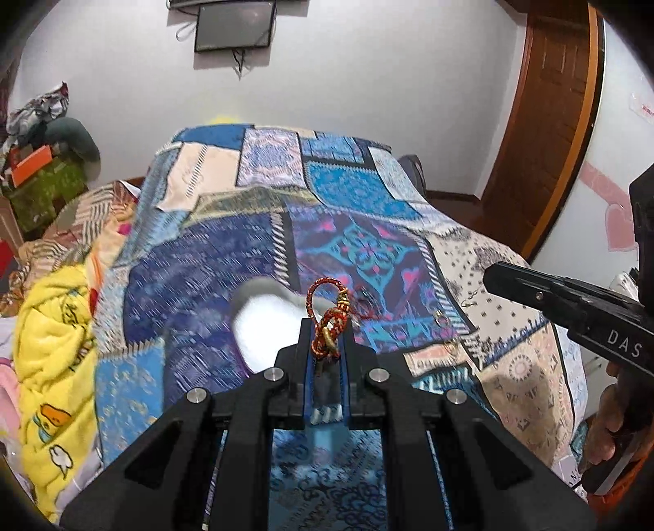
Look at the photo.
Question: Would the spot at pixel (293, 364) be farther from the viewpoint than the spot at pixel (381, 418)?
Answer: Yes.

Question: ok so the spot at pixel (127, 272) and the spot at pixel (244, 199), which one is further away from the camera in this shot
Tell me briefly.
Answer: It's the spot at pixel (244, 199).

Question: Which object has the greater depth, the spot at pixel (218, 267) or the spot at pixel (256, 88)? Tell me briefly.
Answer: The spot at pixel (256, 88), I'd say.

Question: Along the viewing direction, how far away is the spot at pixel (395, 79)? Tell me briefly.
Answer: Somewhere near 120 centimetres.

